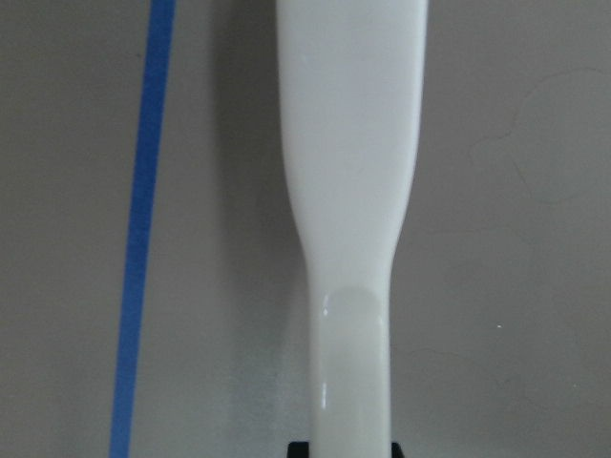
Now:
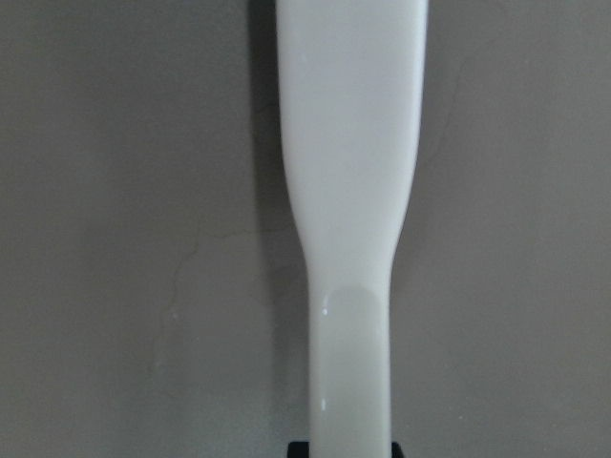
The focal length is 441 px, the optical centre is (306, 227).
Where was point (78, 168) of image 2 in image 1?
hidden
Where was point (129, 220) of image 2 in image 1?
hidden
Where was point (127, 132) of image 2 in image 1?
hidden
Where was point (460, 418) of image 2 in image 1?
[575, 388]
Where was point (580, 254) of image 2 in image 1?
out of view
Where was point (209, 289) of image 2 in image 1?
[415, 272]
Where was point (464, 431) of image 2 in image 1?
[576, 398]
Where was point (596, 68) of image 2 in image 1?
out of view
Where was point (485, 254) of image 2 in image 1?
out of view
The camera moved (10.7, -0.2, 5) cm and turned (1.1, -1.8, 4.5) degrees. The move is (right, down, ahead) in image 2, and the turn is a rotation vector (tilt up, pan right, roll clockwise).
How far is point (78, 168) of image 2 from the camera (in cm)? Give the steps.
Match in image 1: hidden, so can't triangulate
Depth by eye ≈ 16.4 cm
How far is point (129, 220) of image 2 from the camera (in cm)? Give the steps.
Match in image 1: hidden, so can't triangulate
Depth by eye ≈ 17.0 cm
